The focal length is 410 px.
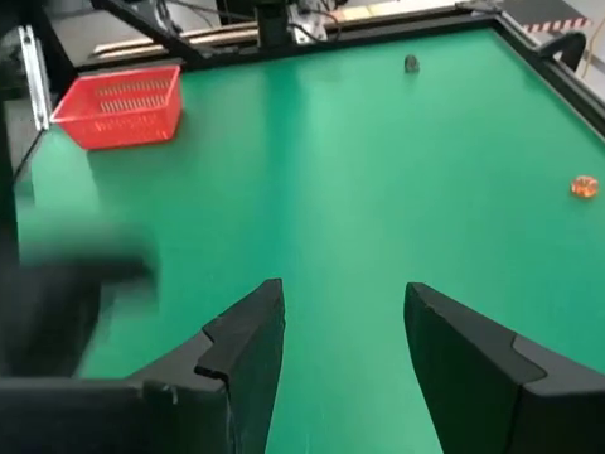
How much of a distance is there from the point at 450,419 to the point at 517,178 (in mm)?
431

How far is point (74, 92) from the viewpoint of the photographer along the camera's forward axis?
0.578 m

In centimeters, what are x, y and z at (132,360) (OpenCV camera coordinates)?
(-14.1, 11.1, 34.1)

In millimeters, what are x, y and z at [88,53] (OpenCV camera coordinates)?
(-365, -296, 700)

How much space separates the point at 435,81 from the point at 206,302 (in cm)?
46.2

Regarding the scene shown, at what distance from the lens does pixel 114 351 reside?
0.349 metres

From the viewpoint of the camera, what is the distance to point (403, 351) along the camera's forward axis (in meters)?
0.322

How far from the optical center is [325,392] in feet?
1.005

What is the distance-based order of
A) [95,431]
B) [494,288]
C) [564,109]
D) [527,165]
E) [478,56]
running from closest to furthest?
[95,431]
[494,288]
[527,165]
[564,109]
[478,56]

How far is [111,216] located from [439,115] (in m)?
0.428

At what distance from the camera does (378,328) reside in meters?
0.339

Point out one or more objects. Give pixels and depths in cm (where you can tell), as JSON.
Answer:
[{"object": "dark trinket", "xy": [412, 63], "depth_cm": 62.9}, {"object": "orange trinket", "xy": [584, 187], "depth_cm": 41.7}, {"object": "red tray", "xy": [122, 104]}]

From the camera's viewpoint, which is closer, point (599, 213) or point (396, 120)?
point (599, 213)

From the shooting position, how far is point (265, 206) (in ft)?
1.490

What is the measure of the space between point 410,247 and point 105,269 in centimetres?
29.8

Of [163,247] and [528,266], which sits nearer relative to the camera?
[528,266]

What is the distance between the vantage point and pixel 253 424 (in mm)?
77

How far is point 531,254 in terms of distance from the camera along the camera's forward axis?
37.4 cm
